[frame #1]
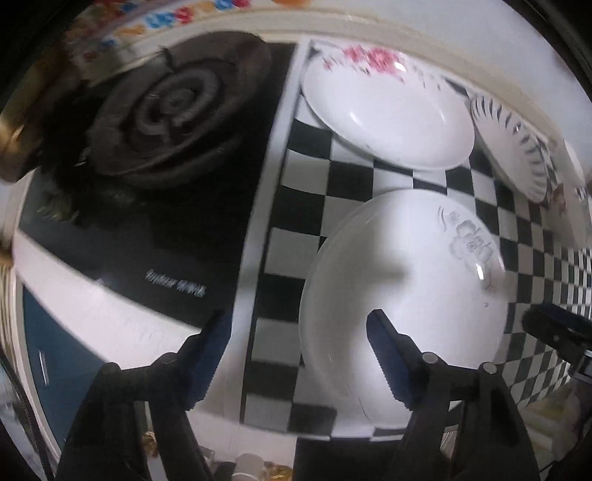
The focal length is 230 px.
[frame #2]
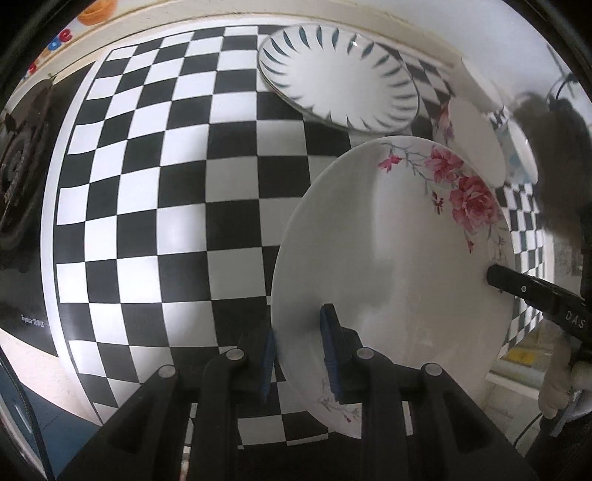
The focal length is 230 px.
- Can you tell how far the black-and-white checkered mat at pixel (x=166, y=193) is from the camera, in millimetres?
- 188 millimetres
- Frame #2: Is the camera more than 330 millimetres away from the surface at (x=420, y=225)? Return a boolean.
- false
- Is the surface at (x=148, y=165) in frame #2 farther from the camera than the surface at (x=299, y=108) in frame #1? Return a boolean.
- false
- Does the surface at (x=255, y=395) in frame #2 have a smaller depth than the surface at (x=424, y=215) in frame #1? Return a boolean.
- true
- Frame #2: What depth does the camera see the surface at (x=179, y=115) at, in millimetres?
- 198 millimetres
